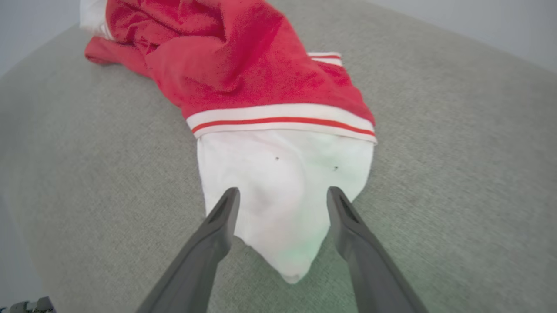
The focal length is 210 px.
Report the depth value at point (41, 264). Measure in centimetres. 16.5 centimetres.
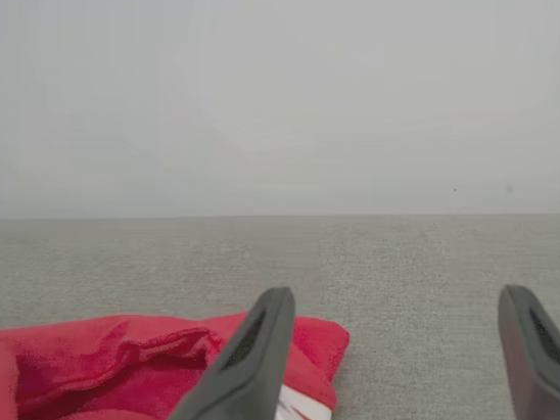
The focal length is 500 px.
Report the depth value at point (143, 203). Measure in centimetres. 64.8 centimetres.
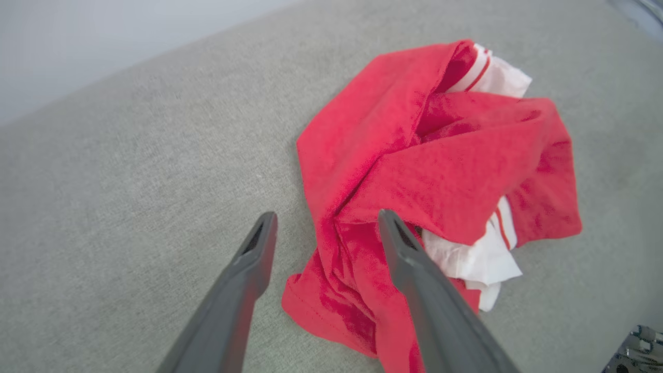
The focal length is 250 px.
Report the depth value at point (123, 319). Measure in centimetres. 16.4 centimetres.
